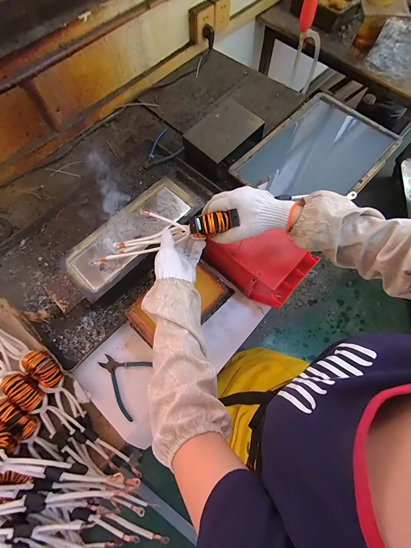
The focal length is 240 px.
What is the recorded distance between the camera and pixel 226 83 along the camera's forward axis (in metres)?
0.876

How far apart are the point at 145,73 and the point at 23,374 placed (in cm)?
100.8

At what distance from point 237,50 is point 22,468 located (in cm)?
147.9

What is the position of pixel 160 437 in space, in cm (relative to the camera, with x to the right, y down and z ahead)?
(-5.3, 18.9, 27.7)

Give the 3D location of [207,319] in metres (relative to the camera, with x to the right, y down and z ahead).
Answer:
(0.004, 0.110, 0.574)

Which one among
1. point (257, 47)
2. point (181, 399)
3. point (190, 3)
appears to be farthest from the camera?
point (257, 47)

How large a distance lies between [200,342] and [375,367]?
0.227 m

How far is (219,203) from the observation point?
405 mm

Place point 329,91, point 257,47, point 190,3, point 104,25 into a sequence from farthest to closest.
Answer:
point 329,91 > point 257,47 > point 190,3 > point 104,25

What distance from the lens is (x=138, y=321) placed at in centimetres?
51.5

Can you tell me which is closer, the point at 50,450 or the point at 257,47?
the point at 50,450

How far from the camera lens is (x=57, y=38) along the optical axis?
2.054 feet

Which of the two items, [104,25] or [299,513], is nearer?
[299,513]

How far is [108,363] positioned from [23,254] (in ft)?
1.249

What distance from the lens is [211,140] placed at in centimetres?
69.7

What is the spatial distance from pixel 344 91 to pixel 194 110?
1.492 m

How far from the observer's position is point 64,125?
0.774 metres

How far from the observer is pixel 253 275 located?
49.3 cm

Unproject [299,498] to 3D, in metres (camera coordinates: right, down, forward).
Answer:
(0.149, 0.357, 0.380)

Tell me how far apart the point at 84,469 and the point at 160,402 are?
297mm

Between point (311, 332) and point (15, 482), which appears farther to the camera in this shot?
point (311, 332)

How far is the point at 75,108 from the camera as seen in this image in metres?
0.766

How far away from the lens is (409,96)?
33.34 inches
